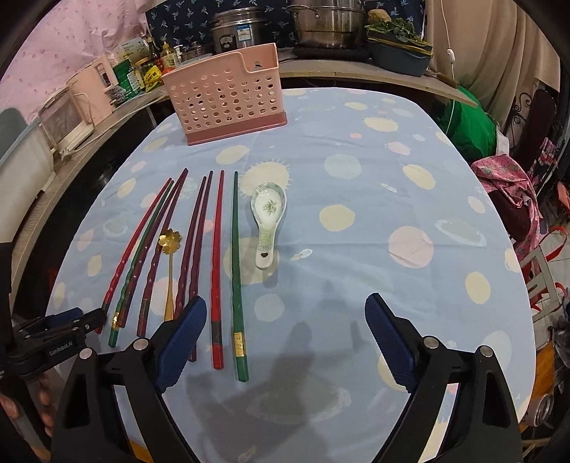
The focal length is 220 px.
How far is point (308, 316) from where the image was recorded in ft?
0.549

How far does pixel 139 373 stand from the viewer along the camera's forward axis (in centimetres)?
5.1

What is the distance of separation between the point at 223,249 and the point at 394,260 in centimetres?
16.3

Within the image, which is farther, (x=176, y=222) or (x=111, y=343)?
(x=176, y=222)

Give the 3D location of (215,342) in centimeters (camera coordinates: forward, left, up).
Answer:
(15.7, 5.7, -8.2)

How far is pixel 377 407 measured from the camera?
117 millimetres

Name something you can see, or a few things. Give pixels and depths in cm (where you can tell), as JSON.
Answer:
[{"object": "ceramic spoon", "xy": [267, 217], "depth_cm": 22.6}, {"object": "chair", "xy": [509, 217]}, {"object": "red chopstick", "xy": [216, 263], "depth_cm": 20.1}, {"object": "rice cooker", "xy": [246, 30]}, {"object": "green chopstick", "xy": [236, 270], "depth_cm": 19.5}]

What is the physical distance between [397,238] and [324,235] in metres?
0.072

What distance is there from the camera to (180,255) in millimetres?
216

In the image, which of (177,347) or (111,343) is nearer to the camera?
(177,347)

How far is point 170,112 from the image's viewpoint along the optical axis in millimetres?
693

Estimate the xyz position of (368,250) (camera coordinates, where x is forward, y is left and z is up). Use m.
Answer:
(0.192, -0.075, -0.011)

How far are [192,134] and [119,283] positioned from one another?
27.9 cm

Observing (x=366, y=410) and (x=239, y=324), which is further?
(x=239, y=324)

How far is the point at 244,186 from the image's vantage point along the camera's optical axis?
26.2cm

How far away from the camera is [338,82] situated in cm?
50.8

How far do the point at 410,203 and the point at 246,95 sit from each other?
0.285 metres

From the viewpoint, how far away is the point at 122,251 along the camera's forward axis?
0.752ft
